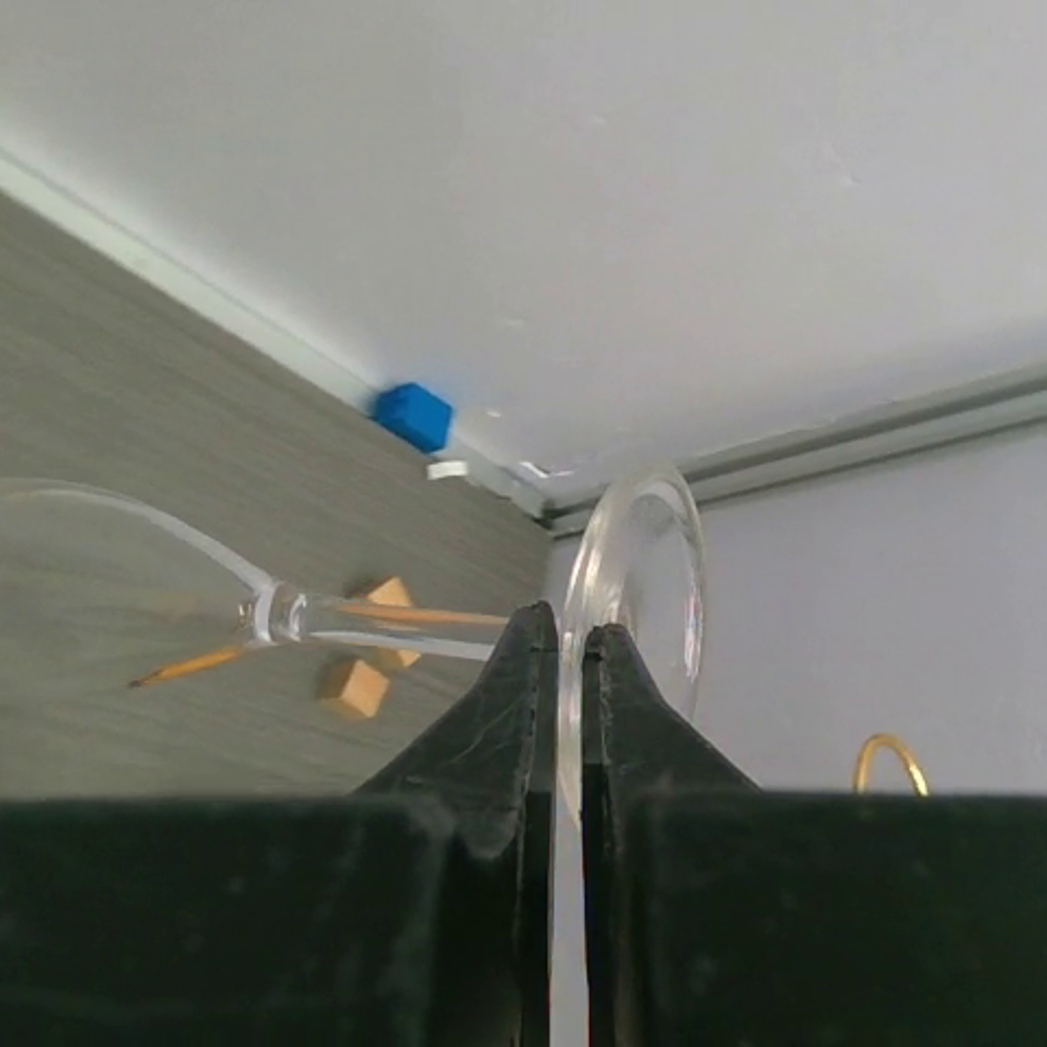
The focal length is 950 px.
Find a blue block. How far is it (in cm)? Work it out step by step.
Position in the image: (411, 413)
Edge pixels: (382, 393), (449, 435)
Size in the image = √((449 - 382)² + (435 - 393)²) = 79 px
Actual size ≈ 5.2 cm
Distance from the camera = focal length · actual size / size in the image = 950 · 5.2 / 79 = 62.5 cm
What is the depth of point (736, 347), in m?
0.565
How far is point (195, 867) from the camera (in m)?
0.033
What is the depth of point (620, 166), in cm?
45.0
